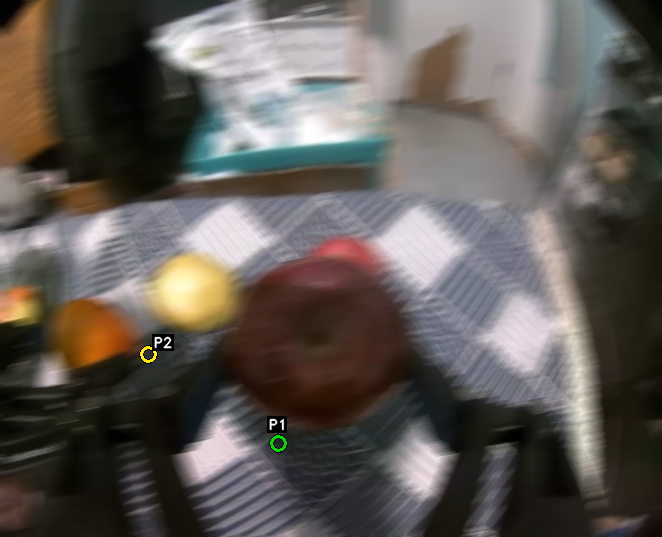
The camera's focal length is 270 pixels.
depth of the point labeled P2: 21cm
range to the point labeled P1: 18cm
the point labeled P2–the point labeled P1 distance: 15cm
